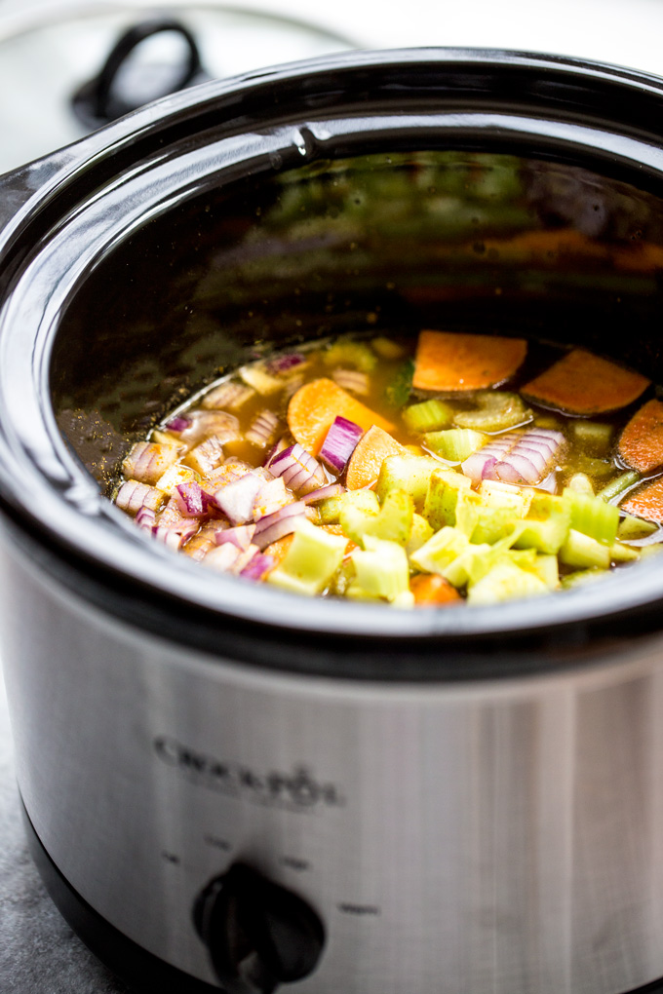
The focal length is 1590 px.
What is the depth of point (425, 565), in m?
0.462
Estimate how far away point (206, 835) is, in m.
0.393
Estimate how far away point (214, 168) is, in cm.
50.9
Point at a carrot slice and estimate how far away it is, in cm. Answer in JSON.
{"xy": [585, 385], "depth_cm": 58.1}
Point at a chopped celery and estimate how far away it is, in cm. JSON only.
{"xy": [505, 586], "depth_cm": 43.4}
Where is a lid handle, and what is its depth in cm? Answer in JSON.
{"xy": [109, 95], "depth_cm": 71.5}
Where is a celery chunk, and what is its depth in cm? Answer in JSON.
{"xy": [309, 559], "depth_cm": 43.5}
